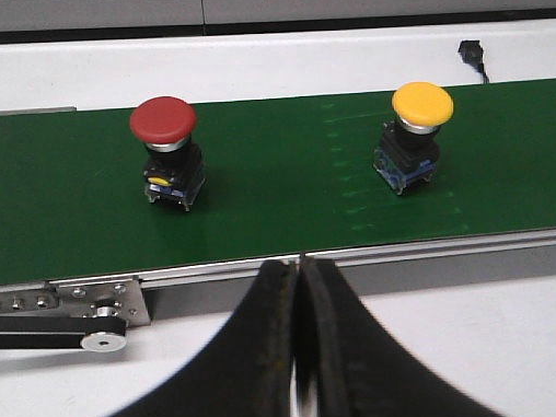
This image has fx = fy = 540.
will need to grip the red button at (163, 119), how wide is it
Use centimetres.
It measures about 3.8 cm.
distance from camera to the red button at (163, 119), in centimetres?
Somewhere near 31.7 cm.
